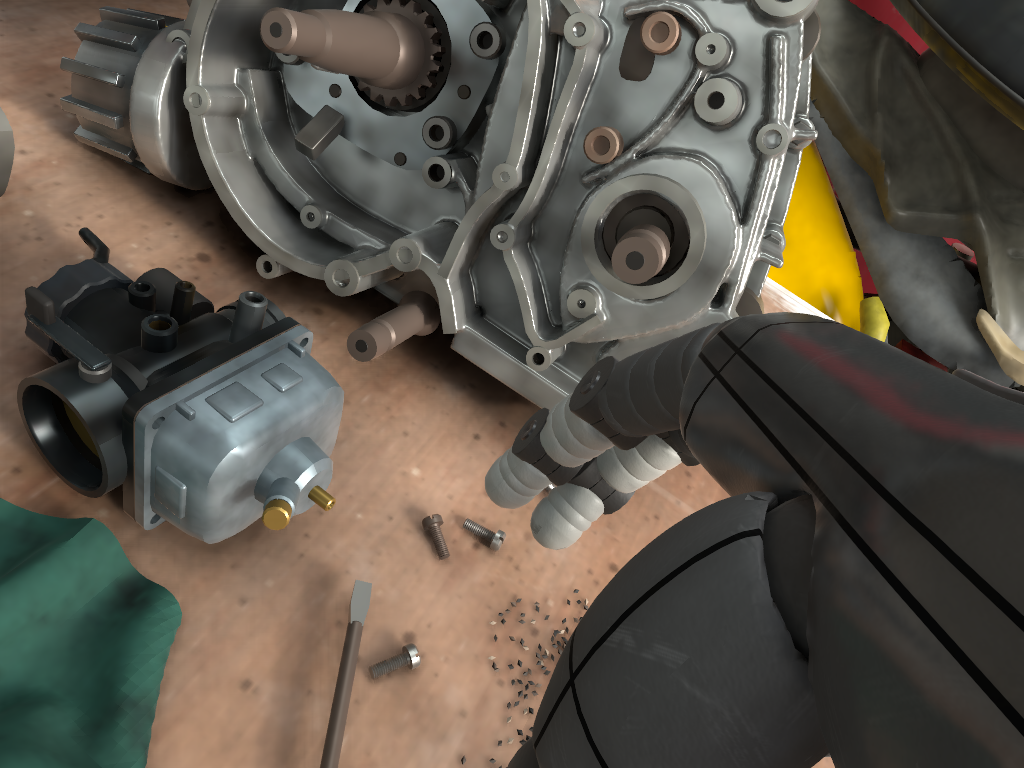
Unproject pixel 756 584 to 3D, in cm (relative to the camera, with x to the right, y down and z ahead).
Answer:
(2.2, 1.8, 7.2)

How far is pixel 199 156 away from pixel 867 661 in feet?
1.103

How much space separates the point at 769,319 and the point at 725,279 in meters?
0.179

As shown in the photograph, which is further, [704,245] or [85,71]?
[85,71]

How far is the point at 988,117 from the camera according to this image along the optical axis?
0.712 meters

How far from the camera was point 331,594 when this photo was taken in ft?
0.817

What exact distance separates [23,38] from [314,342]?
0.212m

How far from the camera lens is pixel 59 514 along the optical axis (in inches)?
9.14

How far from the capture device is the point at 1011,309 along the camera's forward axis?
701 millimetres

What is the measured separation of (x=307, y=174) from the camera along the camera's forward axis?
0.336 meters

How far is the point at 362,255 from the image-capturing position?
0.313 m

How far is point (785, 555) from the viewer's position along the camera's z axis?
2.90 inches

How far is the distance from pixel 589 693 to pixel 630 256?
0.634 feet

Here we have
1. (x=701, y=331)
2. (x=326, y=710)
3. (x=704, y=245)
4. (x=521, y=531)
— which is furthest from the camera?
(x=521, y=531)

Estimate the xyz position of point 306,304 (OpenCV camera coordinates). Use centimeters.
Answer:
(-8.4, -3.2, 32.9)

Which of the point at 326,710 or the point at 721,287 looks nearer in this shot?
the point at 326,710

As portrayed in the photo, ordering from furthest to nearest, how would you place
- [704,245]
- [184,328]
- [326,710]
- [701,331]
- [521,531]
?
[521,531] → [704,245] → [184,328] → [326,710] → [701,331]

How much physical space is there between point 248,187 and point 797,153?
219mm

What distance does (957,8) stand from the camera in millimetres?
578

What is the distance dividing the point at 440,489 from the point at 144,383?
109 millimetres

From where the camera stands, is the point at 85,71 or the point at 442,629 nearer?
the point at 442,629

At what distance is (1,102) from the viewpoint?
0.337 meters

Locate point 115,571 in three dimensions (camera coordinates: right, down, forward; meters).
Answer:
(-0.110, 0.052, 0.225)
